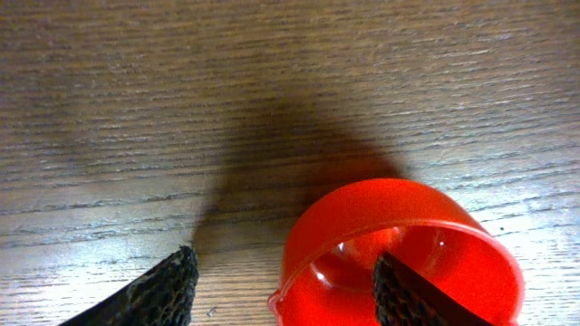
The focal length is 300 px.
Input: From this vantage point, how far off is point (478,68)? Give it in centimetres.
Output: 9 cm
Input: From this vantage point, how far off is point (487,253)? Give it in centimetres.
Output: 8 cm
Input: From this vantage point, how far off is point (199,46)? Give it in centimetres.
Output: 8 cm
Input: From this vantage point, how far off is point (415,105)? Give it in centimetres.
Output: 9 cm
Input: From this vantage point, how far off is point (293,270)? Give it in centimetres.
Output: 7 cm
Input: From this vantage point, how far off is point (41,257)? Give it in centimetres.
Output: 10 cm
